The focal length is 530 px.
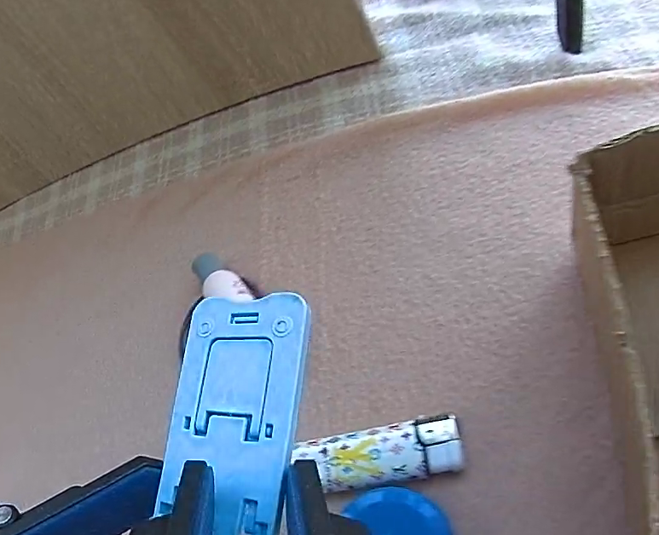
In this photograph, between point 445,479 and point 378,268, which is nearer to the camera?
point 445,479

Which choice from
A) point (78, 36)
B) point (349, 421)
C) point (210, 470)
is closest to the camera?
point (210, 470)

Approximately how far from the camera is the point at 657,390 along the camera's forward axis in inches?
6.58

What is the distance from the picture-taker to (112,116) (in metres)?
0.338

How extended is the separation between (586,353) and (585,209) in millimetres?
69

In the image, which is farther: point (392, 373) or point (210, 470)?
point (392, 373)

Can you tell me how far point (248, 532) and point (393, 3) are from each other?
0.323m

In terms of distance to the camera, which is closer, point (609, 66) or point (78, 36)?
point (609, 66)

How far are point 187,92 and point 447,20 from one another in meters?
0.170

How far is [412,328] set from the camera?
0.728 feet

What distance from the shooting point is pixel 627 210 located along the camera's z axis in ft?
0.585

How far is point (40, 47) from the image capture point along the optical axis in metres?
0.285

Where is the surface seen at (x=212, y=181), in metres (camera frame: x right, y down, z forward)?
(-0.068, -0.052, 0.307)

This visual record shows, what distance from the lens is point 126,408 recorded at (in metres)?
0.265

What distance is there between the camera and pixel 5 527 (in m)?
0.097

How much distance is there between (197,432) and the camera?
0.113 m

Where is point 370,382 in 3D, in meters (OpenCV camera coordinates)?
(0.018, 0.048, 0.219)

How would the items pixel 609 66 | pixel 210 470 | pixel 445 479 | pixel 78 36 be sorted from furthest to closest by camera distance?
pixel 78 36
pixel 609 66
pixel 445 479
pixel 210 470

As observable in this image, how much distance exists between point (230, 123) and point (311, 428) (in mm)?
202

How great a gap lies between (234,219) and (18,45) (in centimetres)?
19.3

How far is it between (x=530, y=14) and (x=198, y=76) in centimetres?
20.8

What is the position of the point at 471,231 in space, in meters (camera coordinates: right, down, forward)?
(0.063, -0.017, 0.230)

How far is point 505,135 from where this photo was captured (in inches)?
9.55
